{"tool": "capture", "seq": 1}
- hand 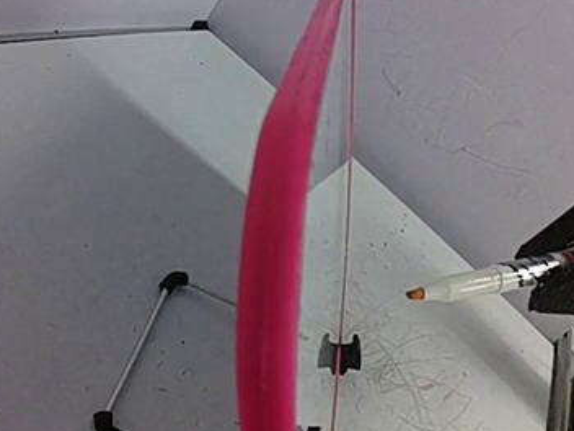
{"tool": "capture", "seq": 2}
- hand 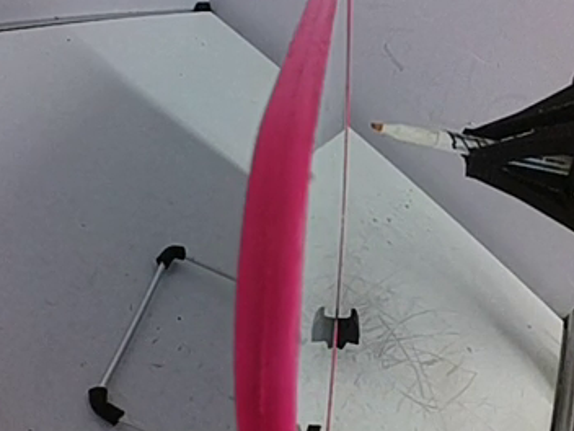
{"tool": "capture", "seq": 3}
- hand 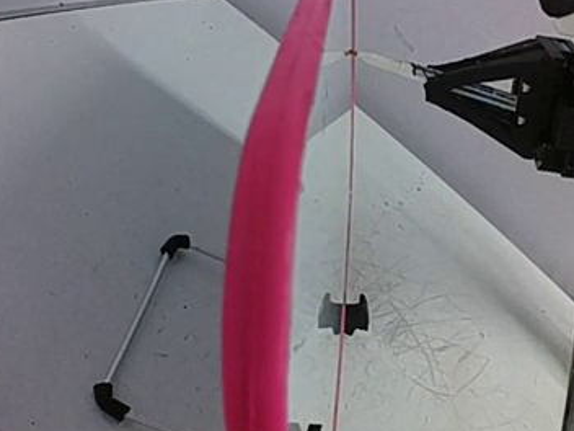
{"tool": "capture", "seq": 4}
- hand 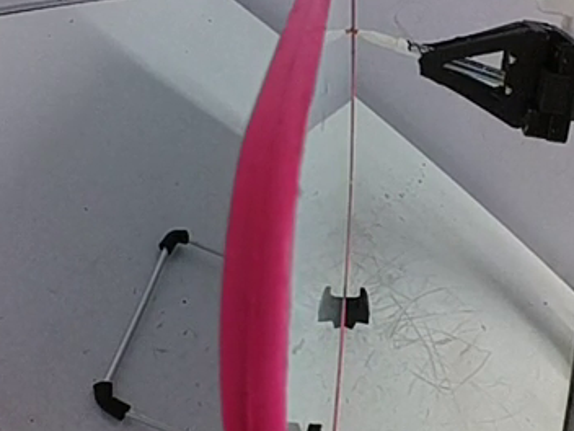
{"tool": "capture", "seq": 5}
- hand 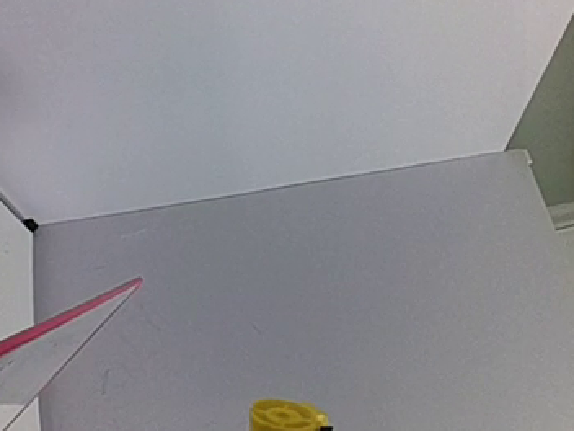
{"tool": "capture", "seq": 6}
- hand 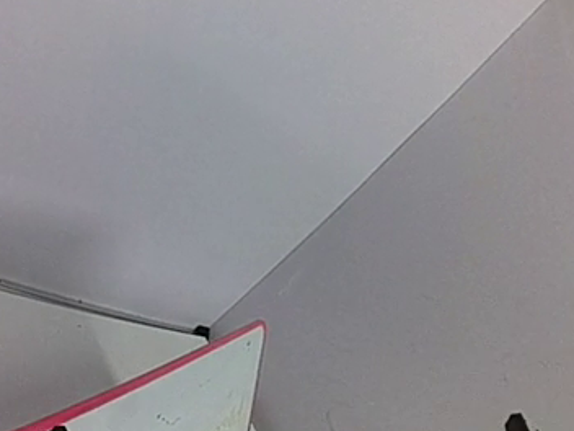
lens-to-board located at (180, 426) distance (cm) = 42.6
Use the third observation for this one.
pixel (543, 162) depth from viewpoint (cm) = 30.7
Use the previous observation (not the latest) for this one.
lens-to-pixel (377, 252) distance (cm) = 96.7
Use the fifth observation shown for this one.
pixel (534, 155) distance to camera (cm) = 125.7
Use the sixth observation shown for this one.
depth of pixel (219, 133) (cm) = 74.9
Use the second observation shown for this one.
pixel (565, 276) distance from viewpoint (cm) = 73.2
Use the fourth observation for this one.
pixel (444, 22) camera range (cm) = 69.0
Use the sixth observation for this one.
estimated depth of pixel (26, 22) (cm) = 51.0
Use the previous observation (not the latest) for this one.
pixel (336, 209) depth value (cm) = 100.1
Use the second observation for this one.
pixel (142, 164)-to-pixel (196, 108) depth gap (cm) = 11.3
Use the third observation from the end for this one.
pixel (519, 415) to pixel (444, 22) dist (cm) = 49.8
